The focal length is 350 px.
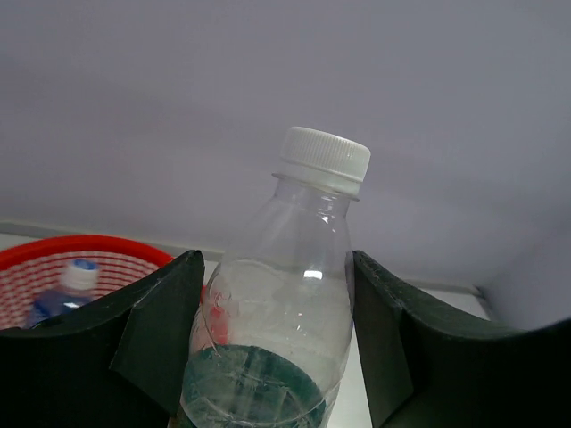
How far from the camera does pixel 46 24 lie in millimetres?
419

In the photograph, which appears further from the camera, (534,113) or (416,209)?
(416,209)

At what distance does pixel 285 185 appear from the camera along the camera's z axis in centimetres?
12.0

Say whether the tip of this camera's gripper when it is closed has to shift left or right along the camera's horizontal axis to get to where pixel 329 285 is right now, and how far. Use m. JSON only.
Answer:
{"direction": "right", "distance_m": 0.020}

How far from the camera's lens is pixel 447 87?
531 millimetres

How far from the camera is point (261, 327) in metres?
0.11

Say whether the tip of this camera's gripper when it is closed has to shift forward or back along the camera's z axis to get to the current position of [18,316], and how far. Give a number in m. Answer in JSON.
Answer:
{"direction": "forward", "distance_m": 0.187}

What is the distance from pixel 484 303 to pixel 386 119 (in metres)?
0.64

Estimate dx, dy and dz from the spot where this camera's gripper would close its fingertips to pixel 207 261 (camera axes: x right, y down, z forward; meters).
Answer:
(-0.153, 0.067, 0.536)

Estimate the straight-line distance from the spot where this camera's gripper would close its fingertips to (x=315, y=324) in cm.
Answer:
4.2

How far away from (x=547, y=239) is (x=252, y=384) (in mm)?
931

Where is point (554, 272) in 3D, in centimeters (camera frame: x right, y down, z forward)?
(61.3, 12.3, 79.4)

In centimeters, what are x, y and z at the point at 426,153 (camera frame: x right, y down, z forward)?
(24.3, -11.4, 60.8)

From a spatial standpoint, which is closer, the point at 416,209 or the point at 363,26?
the point at 363,26

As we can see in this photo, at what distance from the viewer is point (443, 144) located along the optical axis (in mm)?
601

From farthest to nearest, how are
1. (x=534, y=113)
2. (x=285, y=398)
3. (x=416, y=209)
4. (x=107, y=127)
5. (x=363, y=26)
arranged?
(x=416, y=209) > (x=534, y=113) > (x=107, y=127) > (x=363, y=26) > (x=285, y=398)

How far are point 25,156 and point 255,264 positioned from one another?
22.78 inches

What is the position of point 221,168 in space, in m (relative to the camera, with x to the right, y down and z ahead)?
(-0.111, -0.085, 0.582)

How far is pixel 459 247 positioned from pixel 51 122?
2.669ft

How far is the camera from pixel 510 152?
0.63 metres

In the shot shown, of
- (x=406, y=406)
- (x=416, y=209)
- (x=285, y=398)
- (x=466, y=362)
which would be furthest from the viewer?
(x=416, y=209)

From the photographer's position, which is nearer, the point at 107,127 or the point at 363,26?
the point at 363,26

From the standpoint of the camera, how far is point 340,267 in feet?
0.41

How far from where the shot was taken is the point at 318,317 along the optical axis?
0.379ft

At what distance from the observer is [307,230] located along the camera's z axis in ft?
0.39

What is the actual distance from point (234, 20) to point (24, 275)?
37.3 centimetres

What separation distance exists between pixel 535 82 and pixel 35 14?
0.70 m
